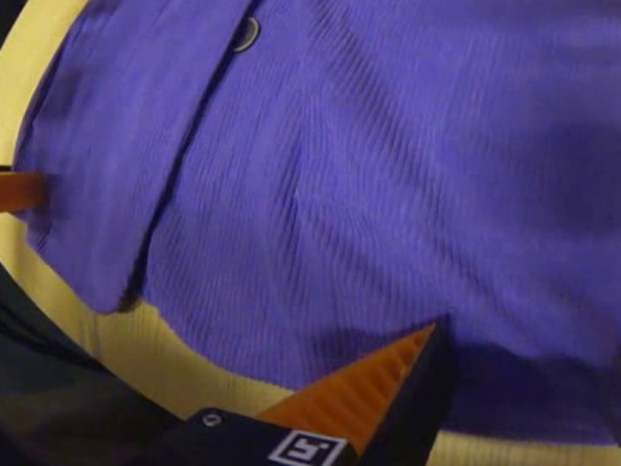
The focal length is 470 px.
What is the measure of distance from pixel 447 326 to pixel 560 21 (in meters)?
0.130

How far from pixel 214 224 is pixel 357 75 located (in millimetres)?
84

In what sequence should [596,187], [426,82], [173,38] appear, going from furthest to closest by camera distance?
1. [173,38]
2. [426,82]
3. [596,187]

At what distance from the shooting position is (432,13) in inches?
5.93

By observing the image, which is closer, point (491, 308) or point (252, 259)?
point (491, 308)

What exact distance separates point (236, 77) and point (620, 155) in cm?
15.7

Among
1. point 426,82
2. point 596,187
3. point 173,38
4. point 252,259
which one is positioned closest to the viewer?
point 596,187

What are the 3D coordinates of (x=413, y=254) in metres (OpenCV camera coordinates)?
(0.033, 0.008, 0.143)

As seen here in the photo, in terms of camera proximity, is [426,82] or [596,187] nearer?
[596,187]

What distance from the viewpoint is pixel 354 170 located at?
153mm

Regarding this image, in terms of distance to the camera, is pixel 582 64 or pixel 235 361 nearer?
pixel 582 64

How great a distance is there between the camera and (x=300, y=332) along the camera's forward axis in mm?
161

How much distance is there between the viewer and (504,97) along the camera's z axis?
135 millimetres

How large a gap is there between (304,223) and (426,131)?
56 millimetres

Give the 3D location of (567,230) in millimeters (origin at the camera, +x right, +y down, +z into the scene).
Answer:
(79, 1, 125)

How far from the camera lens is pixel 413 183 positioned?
0.144 m

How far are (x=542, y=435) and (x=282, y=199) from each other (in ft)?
0.422

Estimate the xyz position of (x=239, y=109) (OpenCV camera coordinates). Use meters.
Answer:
(-0.032, -0.053, 0.181)

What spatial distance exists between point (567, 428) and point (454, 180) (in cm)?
10.4

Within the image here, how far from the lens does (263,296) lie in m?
0.169

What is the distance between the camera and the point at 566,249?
0.409 ft

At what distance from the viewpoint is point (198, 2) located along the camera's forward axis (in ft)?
0.702

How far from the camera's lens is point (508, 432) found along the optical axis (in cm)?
13.7
